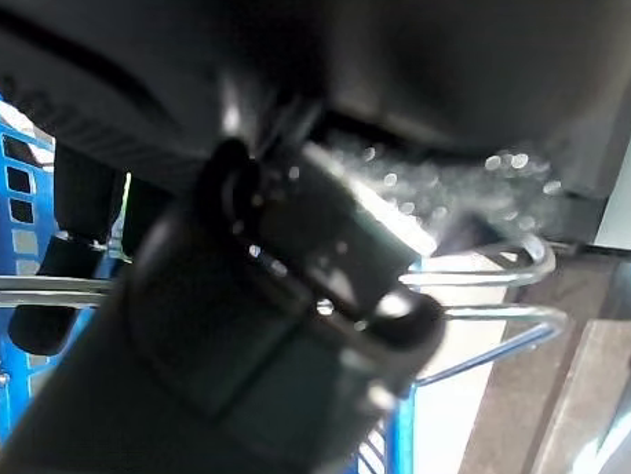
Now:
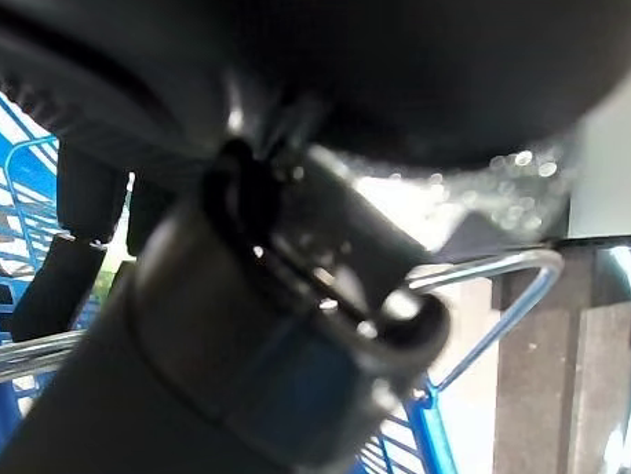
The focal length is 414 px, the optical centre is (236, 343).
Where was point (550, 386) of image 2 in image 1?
[538, 387]
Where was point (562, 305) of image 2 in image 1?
[572, 312]
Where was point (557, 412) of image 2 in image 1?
[538, 412]
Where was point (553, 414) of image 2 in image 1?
[534, 413]
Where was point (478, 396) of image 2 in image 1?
[468, 383]
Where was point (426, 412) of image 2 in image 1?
hidden
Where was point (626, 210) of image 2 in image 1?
out of view
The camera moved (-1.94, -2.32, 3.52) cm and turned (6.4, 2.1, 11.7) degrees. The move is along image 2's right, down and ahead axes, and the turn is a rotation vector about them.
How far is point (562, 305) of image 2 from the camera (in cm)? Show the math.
Same point in image 1: (572, 312)
Lens distortion: small
With the camera's turn undone = (572, 312) rotated by (-6.4, -2.1, -11.7) degrees = (536, 295)
Shift in x = 536 − 562 = -26 px
Pixels from centre = 536 − 236 = 300 px
Depth = (focal length × move right − pixels from centre × move ahead) ÷ shift = (414 × (-1.94) − 300 × 3.52) ÷ (-26) = (-803.16 − 1056) ÷ (-26) = -1859.16 ÷ (-26) = 71.5 cm
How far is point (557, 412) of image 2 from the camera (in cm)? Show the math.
Same point in image 1: (538, 412)
Lens distortion: small
With the camera's turn undone = (538, 412) rotated by (-6.4, -2.1, -11.7) degrees = (532, 396)
Shift in x = 532 − 557 = -25 px
Pixels from centre = 532 − 236 = 296 px
Depth = (focal length × move right − pixels from centre × move ahead) ÷ shift = (414 × (-1.94) − 296 × 3.52) ÷ (-25) = (-803.16 − 1041.92) ÷ (-25) = -1845.08 ÷ (-25) = 73.8 cm
